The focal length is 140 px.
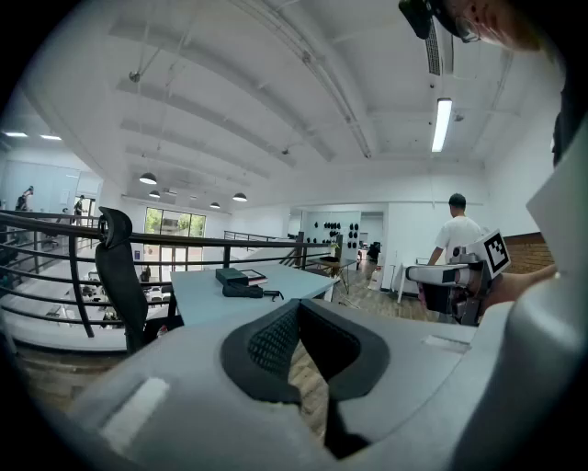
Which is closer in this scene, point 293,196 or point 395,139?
point 395,139

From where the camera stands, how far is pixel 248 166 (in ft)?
15.948

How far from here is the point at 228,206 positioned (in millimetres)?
6903

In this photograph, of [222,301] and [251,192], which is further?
[251,192]

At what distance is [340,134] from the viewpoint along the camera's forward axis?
2.917 meters

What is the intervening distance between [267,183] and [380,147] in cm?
445.2

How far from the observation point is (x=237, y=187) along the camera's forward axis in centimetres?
632.7

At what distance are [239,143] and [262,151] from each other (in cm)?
76.2

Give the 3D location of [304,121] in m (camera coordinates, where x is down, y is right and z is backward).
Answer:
(-2.573, 0.197, -2.722)

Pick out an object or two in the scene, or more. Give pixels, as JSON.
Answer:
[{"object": "person", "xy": [457, 234]}]

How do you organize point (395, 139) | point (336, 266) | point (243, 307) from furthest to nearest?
point (395, 139) → point (336, 266) → point (243, 307)

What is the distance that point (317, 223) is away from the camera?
19.297 feet

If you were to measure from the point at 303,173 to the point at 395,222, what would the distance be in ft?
11.097

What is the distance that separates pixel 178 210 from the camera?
5.280m

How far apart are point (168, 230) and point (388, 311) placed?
8.245 m

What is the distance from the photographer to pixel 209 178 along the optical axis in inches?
211.37

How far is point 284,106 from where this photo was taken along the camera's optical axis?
2.293m

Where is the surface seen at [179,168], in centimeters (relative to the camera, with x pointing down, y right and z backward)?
(-262.9, -480.7, -442.9)
